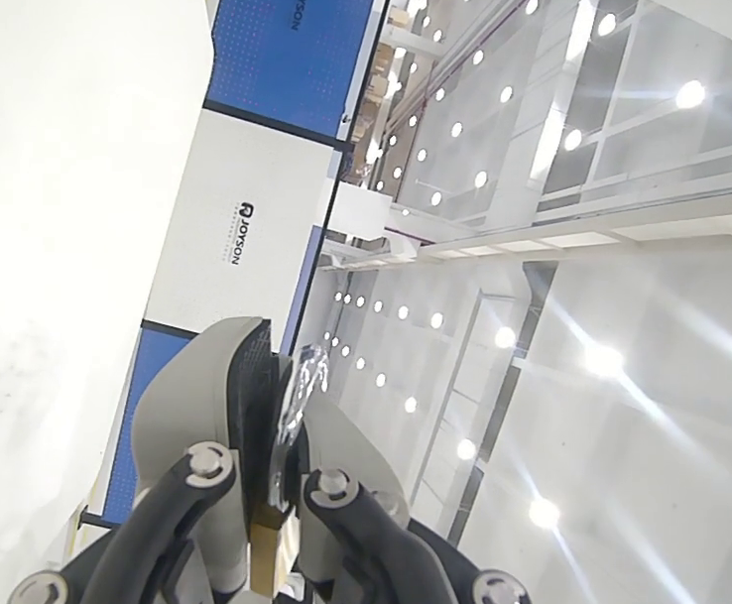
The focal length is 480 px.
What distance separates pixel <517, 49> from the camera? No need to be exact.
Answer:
5.9 m
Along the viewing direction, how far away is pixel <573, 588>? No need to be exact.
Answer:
4.1 m
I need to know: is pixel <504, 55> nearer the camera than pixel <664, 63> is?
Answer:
No
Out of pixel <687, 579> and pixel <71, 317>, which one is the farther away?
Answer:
Pixel <687, 579>
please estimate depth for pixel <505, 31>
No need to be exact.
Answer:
6.1 m
